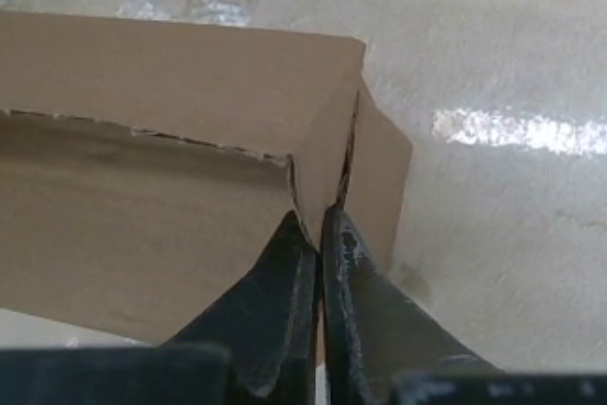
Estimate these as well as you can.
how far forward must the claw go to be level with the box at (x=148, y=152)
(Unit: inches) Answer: Roughly 0.8 in.
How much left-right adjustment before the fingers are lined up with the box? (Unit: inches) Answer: Left by 1.5 in.
